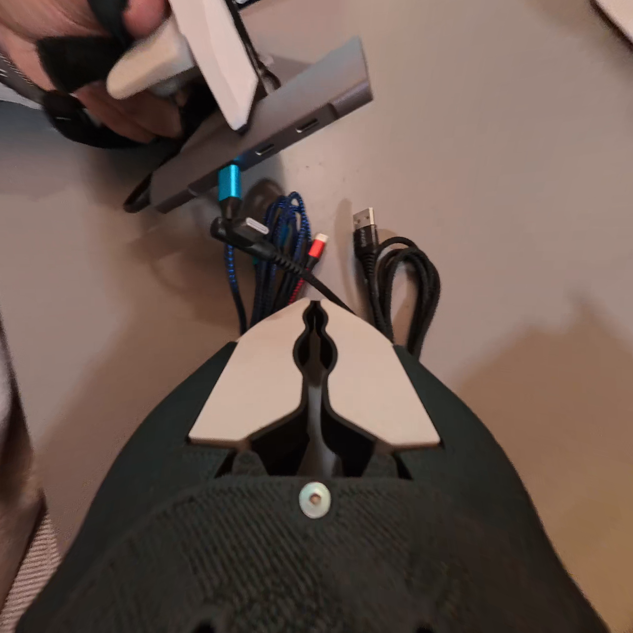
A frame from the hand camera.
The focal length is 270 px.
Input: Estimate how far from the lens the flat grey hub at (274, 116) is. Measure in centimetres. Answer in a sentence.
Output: From where the picture was taken, the flat grey hub at (274, 116) is about 9.7 cm away.
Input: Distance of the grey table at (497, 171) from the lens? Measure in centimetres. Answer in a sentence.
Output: The range from the camera to the grey table at (497, 171) is 18.2 cm.
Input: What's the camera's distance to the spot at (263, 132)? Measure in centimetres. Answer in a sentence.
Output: From where the picture was taken, the spot at (263, 132) is about 9.8 cm away.
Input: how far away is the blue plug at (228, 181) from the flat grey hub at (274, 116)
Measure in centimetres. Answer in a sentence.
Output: The segment joining the flat grey hub at (274, 116) and the blue plug at (228, 181) has a length of 2.9 cm.
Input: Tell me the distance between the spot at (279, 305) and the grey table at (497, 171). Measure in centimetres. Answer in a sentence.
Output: The actual distance between the spot at (279, 305) and the grey table at (497, 171) is close to 17.5 cm.
